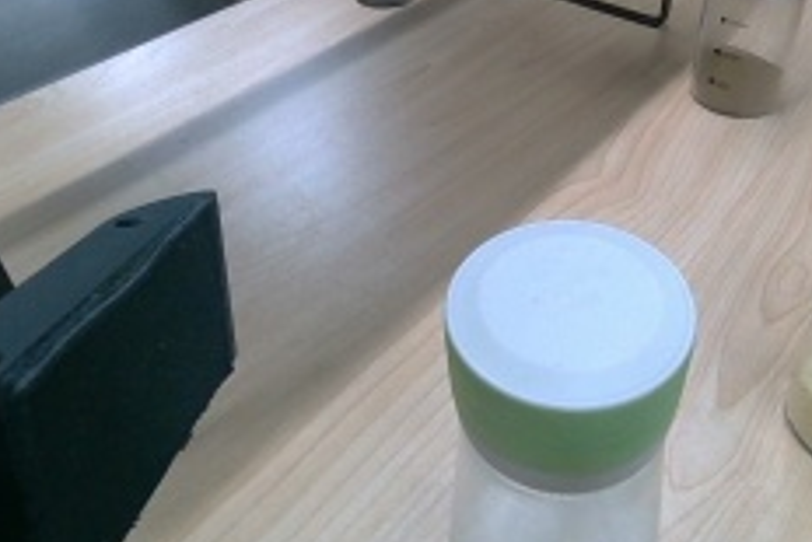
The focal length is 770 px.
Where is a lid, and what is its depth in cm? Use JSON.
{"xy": [568, 312], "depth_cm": 19.8}
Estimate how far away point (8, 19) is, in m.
2.018
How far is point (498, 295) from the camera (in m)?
0.202
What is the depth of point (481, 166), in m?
0.504
